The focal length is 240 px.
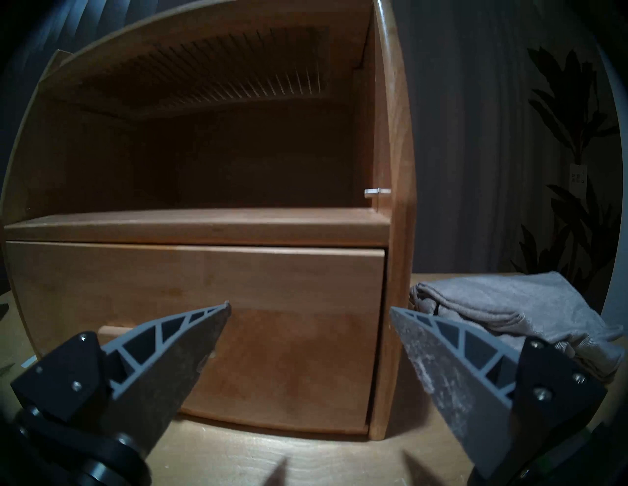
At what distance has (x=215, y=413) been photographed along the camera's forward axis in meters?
0.173

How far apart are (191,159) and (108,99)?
17.4 centimetres

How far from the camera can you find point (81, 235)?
150 mm

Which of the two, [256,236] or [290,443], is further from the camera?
[290,443]

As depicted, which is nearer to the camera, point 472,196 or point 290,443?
point 290,443

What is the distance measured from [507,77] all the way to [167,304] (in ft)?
4.532

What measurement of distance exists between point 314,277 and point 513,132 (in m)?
1.244

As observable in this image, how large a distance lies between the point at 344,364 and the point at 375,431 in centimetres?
6.8

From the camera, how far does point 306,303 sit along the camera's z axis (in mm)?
137

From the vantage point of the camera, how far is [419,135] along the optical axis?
0.920 m

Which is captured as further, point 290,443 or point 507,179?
point 507,179

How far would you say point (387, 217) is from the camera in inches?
5.12

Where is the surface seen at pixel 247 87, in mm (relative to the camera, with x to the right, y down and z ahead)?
(-83, -204, 297)

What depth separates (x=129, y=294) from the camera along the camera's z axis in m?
0.152

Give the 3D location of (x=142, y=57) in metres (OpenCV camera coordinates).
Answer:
(-0.168, -0.184, 0.193)

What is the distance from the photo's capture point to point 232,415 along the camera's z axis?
0.171 meters

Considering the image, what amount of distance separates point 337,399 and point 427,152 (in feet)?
3.345

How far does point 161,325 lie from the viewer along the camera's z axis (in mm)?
74

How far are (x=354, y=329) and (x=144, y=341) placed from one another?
0.349 feet

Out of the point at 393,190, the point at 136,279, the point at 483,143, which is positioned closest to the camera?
the point at 393,190

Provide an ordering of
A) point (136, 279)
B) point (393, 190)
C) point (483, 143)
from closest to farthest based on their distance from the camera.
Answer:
point (393, 190)
point (136, 279)
point (483, 143)

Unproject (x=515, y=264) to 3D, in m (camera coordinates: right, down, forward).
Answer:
(0.974, 0.114, 1.004)

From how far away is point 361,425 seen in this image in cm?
15.9
